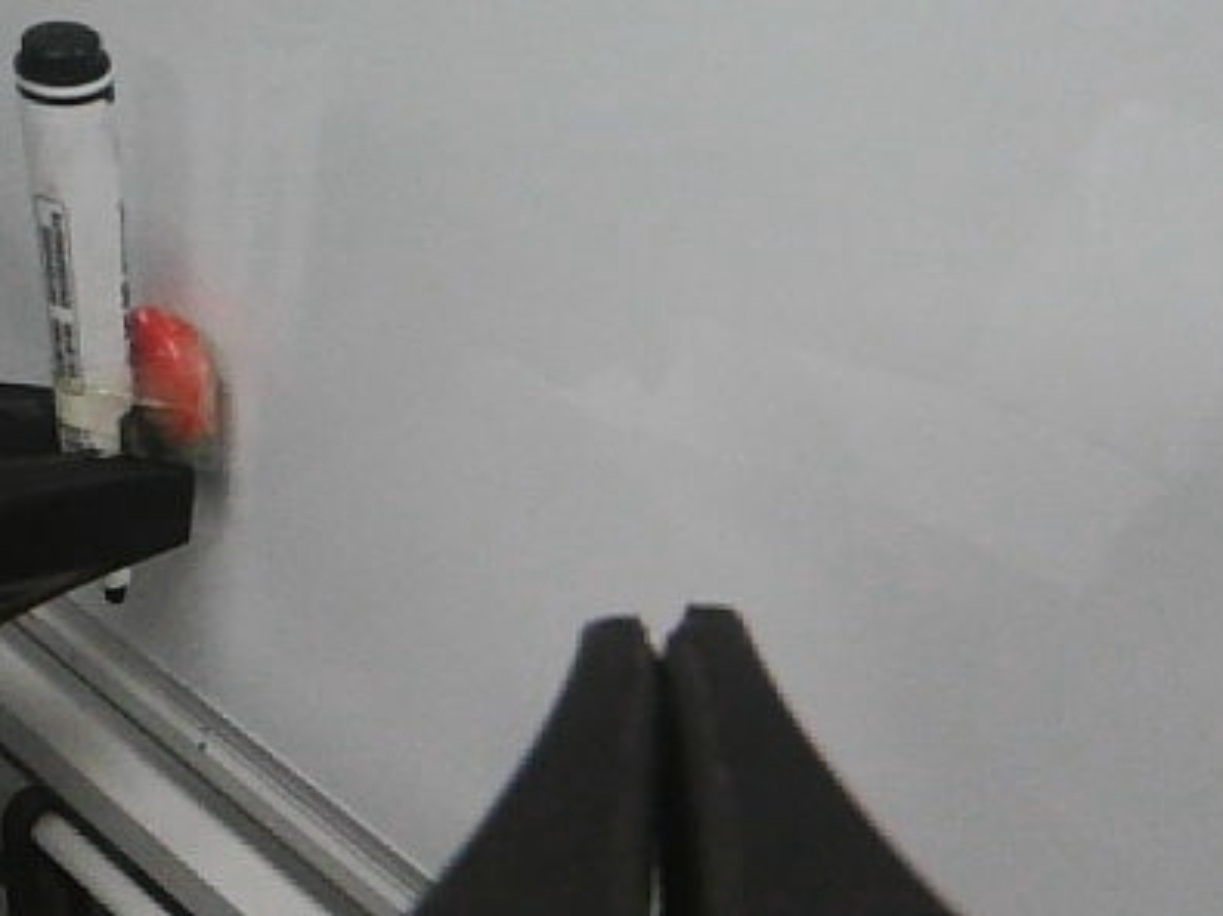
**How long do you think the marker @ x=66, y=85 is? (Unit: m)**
~0.086 metres

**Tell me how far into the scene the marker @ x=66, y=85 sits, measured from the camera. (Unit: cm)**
~27.4 centimetres

